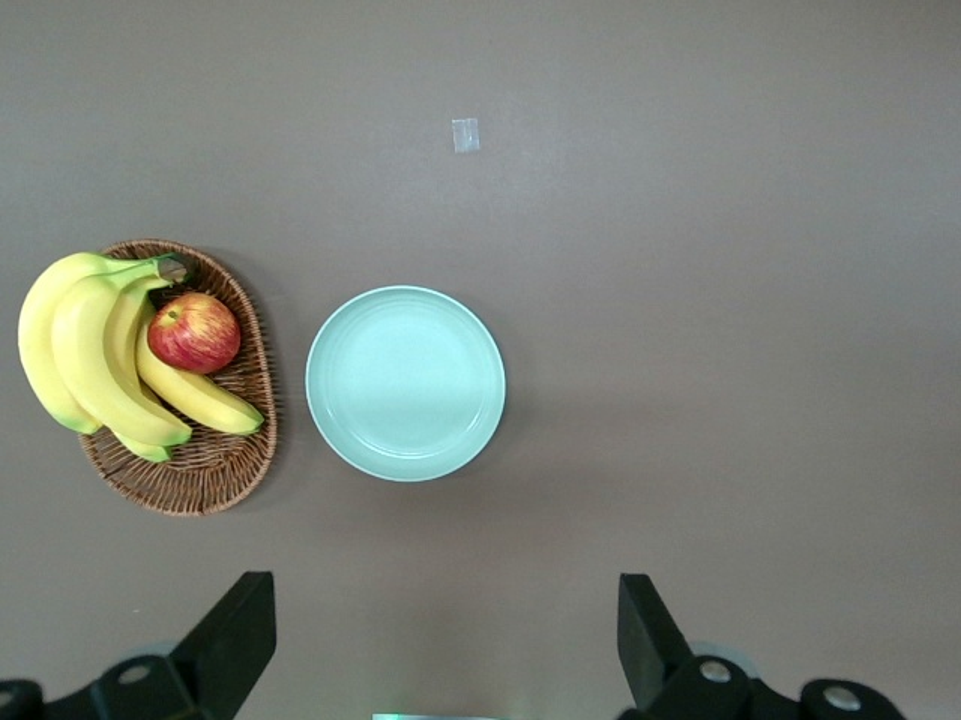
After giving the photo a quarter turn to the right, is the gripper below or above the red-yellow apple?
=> below
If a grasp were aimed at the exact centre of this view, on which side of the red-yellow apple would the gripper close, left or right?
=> right
